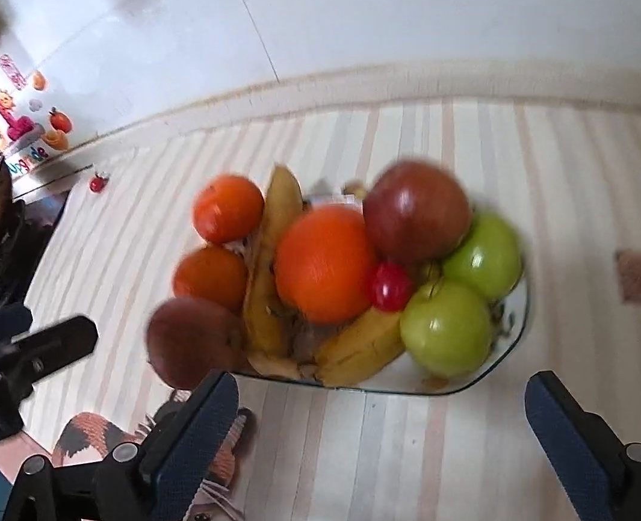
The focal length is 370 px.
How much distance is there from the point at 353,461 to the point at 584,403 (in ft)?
0.544

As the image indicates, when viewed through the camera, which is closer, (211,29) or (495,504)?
(495,504)

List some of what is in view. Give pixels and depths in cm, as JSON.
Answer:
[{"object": "plate", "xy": [516, 337], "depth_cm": 20.9}, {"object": "reddish apple", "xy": [194, 343], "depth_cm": 22.0}]

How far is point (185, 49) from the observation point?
0.401 meters

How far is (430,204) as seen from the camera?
193 mm

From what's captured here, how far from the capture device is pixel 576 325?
223 mm

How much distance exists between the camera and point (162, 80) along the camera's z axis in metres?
0.450

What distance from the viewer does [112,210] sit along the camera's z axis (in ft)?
1.605

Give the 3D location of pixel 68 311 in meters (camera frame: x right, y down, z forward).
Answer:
(-0.342, 0.064, 0.414)

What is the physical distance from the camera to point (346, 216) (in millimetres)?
239

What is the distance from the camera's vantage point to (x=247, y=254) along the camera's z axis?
298 mm

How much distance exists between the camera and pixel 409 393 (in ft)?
0.704

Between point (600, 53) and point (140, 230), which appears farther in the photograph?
point (140, 230)

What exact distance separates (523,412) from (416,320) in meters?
0.104

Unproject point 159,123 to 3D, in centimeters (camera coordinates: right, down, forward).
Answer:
(-25.1, -20.7, 50.7)

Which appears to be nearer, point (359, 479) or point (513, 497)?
point (513, 497)

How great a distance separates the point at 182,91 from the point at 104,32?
0.156 m

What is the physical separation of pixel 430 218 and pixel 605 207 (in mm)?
205
